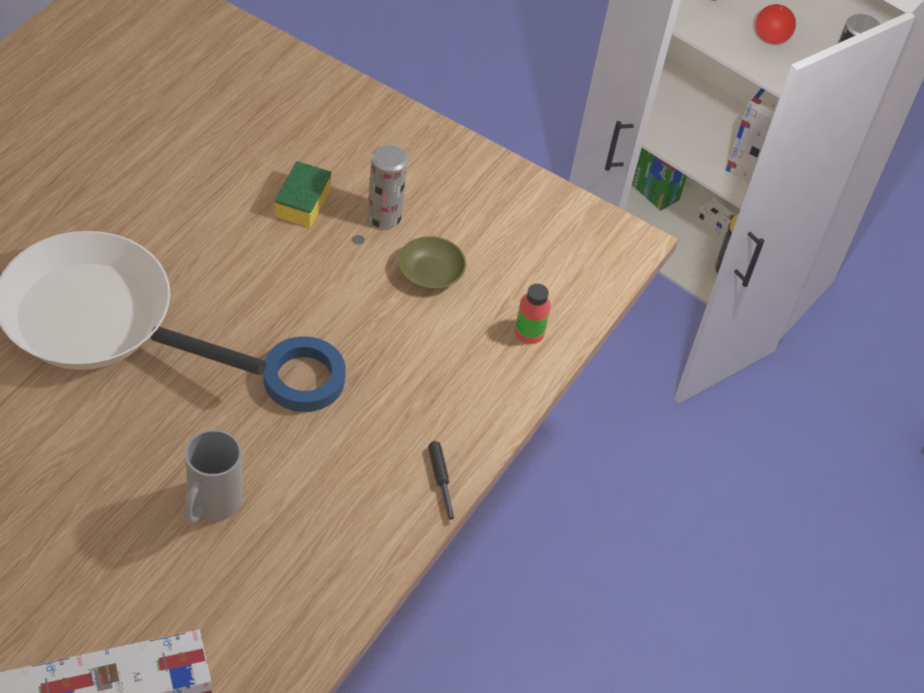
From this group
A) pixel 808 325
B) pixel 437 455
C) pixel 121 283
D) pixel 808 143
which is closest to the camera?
pixel 437 455

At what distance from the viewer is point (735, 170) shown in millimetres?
3207

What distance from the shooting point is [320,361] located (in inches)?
89.08

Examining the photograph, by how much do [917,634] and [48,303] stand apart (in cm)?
169.8

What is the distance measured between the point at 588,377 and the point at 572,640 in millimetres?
598

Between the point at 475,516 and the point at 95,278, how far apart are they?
1000mm

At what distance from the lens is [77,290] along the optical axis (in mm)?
2292

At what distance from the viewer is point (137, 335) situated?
7.393 feet

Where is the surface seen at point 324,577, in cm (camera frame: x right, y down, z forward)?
(-17.6, 29.7, 205.3)

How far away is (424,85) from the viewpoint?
12.252 ft

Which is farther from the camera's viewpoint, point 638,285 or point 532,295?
point 638,285

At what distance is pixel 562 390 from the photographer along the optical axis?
89.81 inches

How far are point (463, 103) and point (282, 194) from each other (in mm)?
1382

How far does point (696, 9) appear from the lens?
10.023ft

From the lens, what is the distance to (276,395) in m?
2.20

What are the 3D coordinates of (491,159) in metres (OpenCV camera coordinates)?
(0.047, -0.297, 2.541)

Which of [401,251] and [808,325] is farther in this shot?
[808,325]
